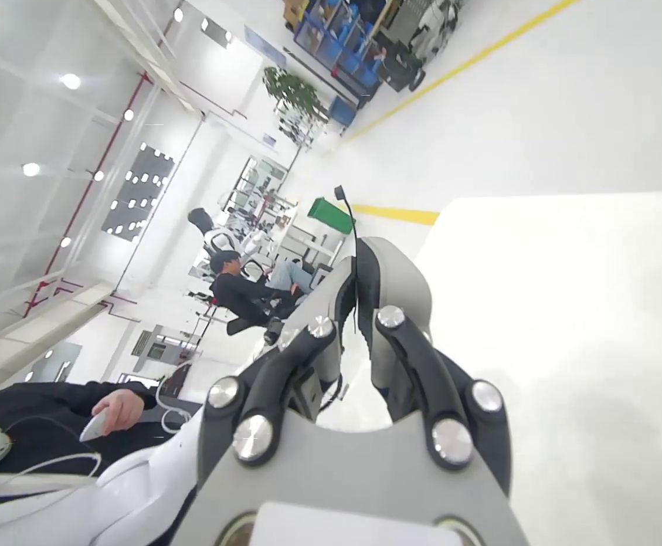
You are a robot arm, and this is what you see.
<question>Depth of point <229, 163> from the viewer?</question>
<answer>6.24 metres</answer>
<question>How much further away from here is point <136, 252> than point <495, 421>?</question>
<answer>5.99 metres</answer>
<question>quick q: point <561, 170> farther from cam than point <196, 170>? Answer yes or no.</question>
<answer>No</answer>
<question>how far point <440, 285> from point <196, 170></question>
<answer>6.90 metres</answer>
